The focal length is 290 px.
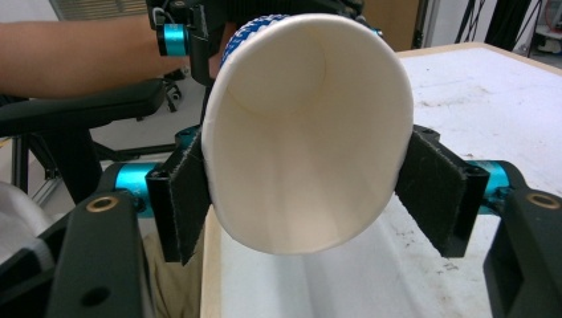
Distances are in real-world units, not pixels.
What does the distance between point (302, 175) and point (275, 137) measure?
3.1 centimetres

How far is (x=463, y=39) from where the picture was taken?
3.704 ft

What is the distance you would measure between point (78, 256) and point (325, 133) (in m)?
0.114

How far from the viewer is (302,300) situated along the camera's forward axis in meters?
0.193

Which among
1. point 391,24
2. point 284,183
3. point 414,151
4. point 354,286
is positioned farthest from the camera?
point 391,24

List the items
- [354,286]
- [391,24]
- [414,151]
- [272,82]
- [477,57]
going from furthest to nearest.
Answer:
1. [391,24]
2. [477,57]
3. [354,286]
4. [272,82]
5. [414,151]

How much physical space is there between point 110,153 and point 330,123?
168.4 centimetres

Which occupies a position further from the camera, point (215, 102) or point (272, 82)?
point (272, 82)

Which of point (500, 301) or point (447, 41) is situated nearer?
point (500, 301)

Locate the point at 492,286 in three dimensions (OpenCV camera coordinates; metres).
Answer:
(0.054, 0.033, 0.073)

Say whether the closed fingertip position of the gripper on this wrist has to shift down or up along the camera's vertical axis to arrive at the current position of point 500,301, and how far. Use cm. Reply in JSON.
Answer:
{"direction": "down", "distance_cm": 2.6}

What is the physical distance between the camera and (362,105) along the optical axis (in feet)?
0.375

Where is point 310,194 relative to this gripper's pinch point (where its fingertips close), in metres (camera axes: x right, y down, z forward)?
(0.004, 0.007, 0.015)

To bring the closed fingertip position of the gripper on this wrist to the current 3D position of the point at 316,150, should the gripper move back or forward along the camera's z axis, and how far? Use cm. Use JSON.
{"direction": "forward", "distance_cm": 3.3}

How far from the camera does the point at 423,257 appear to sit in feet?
0.685

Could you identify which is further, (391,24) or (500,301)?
(391,24)

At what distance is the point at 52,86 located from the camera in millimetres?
331

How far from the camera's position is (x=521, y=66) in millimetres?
464

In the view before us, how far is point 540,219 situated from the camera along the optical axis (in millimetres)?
63

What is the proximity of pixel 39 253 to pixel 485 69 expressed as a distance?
586mm

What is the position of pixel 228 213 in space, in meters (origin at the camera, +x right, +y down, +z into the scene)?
(-0.018, 0.019, 0.098)

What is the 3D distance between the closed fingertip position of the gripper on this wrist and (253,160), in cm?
3.0

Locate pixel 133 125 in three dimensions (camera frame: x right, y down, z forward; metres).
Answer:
(-1.107, -0.258, 2.156)

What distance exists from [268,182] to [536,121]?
375mm

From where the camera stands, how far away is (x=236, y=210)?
0.102 m

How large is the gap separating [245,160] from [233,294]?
120mm

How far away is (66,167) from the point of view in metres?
0.419
